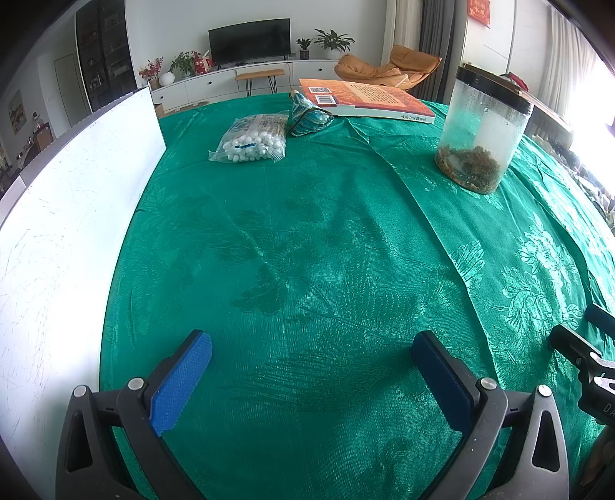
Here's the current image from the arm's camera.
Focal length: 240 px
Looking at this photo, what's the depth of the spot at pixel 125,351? I'd estimate 10.1 centimetres.
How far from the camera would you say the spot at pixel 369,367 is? The camera is 10.4 centimetres from the spot at pixel 369,367.
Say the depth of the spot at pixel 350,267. Estimated at 13.7 centimetres.
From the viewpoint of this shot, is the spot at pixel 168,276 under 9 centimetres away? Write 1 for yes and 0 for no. 0
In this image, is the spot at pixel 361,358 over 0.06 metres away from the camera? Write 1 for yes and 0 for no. 1
